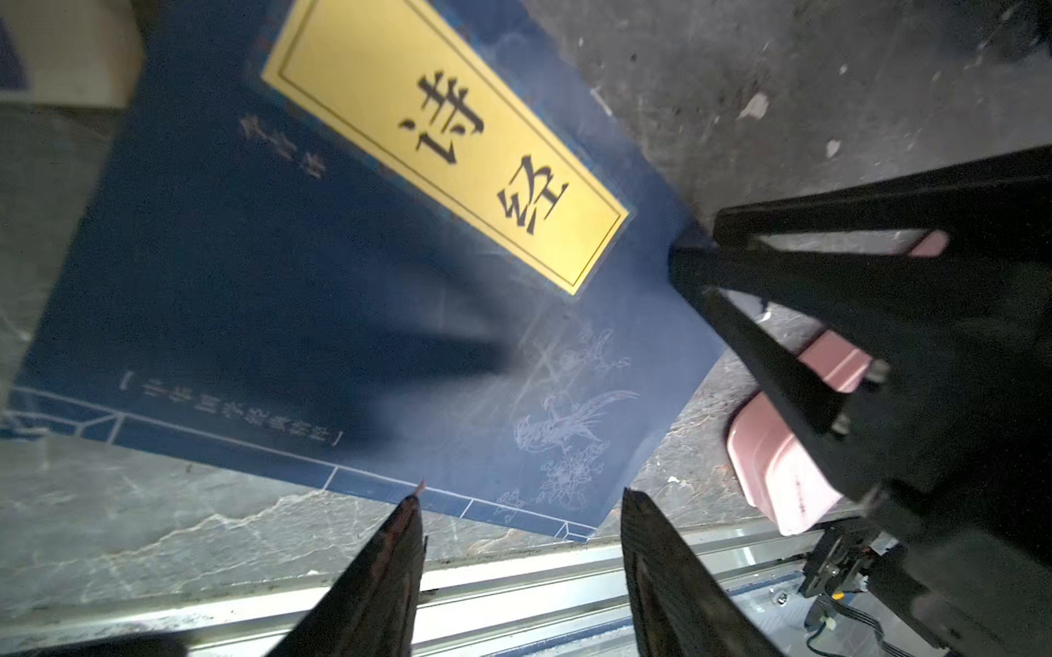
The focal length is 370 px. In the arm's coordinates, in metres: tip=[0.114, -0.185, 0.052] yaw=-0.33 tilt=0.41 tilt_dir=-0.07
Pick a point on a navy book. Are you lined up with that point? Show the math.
Navy book: pixel (285, 256)
Going straight down, the gripper lands at: (474, 424)
Gap right in the picture ≈ -0.046 m
Gap up in the picture ≈ 0.063 m
Picture right, in the arm's axes = (cos(yaw), sin(yaw)) = (cos(-0.33), sin(-0.33)) = (0.946, -0.324)
Picture up, in the arm's axes = (-sin(yaw), cos(yaw)) = (0.324, 0.946)
Move = gap right · picture right + gap up · picture up = -0.046 · (0.946, -0.324) + 0.063 · (0.324, 0.946) = (-0.023, 0.075) m
Target = tip + move = (0.114, -0.185) + (-0.023, 0.075) = (0.091, -0.110) m
Distance to move = √((-0.023)² + 0.075²) = 0.078 m
Lined up (within 0.02 m)? 0.078 ≥ 0.02, so no
